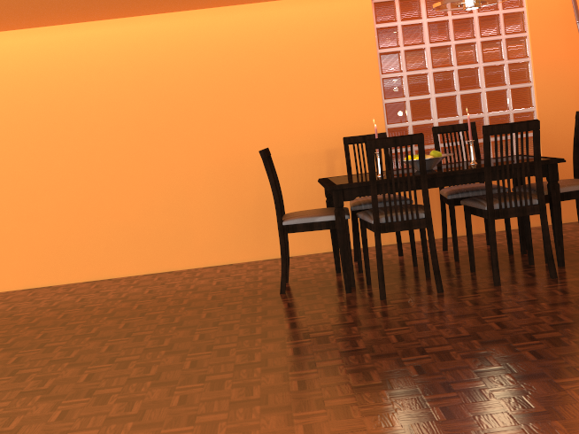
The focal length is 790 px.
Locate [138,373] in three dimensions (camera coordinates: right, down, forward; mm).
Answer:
(-602, 621, 3178)

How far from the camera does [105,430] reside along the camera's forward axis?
8.51 feet

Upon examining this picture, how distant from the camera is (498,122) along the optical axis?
5.50 m

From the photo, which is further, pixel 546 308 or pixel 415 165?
pixel 415 165

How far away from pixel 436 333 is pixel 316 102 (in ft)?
8.46

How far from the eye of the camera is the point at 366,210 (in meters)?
4.25

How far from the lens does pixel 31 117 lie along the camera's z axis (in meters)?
5.38

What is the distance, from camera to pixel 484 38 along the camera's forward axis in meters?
5.45

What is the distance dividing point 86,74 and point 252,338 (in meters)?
2.71

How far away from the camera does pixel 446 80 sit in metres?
5.46

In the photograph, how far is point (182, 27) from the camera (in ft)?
17.5

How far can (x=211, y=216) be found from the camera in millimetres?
5500

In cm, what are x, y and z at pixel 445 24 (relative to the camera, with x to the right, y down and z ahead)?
(109, -135, 542)

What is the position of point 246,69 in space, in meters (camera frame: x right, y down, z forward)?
(-0.30, -1.02, 5.40)

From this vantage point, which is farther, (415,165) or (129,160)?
(129,160)

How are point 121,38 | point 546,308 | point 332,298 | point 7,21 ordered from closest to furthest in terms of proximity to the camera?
point 546,308 → point 332,298 → point 7,21 → point 121,38

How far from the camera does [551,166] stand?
4.11 m

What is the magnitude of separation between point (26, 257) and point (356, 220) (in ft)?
7.87

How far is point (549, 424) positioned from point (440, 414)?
12.5 inches

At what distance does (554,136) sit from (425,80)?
1002mm

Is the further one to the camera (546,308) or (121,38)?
(121,38)

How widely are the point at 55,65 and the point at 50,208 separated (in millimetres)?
985

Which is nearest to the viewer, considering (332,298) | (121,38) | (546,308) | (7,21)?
(546,308)
